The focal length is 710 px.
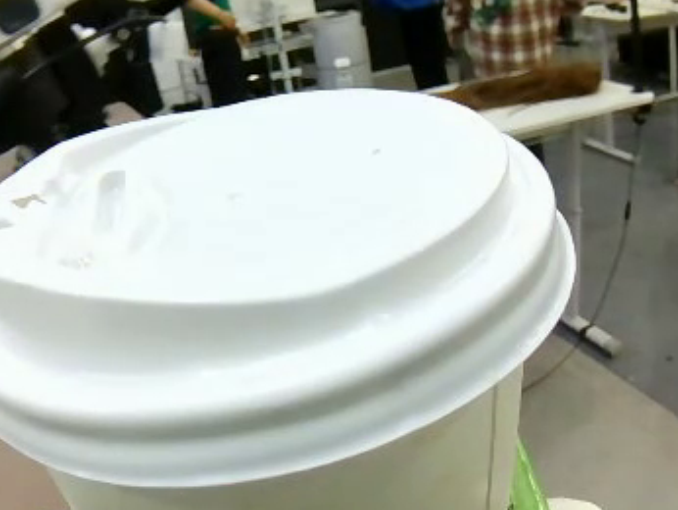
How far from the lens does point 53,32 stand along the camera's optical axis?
39.4 cm

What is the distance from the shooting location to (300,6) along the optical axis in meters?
4.914

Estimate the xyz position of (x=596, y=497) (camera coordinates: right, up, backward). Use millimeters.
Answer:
(696, -633, -1754)

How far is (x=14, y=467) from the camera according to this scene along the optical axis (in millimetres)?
801

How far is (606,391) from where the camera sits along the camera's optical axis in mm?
2157

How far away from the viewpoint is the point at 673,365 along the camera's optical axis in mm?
2216

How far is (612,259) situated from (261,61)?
2949 mm

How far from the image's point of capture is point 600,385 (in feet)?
7.211

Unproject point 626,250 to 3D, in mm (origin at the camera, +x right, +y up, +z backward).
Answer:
(1282, 26, -3028)

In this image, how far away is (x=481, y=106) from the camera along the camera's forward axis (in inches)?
80.01

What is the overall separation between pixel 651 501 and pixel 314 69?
410.2cm

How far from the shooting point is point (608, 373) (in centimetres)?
223.9

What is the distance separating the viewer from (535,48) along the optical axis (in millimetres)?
2466

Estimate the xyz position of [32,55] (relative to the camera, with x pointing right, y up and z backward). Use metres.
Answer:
(-0.177, 0.118, -0.382)
